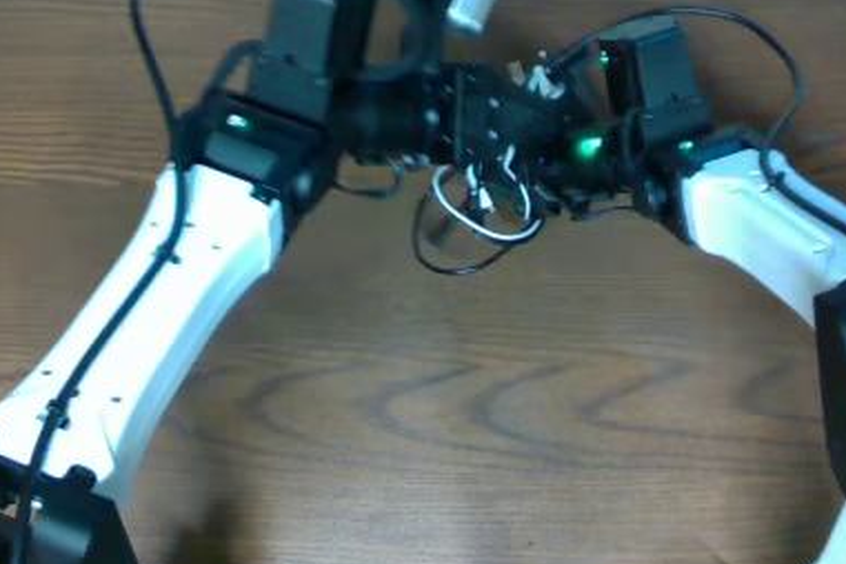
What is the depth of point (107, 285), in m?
0.482
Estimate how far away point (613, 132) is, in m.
0.783
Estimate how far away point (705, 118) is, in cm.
72.2
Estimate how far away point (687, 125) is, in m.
0.722
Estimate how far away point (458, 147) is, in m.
0.620
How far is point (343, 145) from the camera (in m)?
0.579
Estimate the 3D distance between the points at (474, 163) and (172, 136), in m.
0.183
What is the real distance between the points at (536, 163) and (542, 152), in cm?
1.4
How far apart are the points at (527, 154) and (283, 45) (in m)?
0.275
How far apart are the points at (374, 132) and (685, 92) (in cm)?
23.9
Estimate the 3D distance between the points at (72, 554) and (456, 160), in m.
0.325
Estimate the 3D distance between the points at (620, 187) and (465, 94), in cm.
22.5
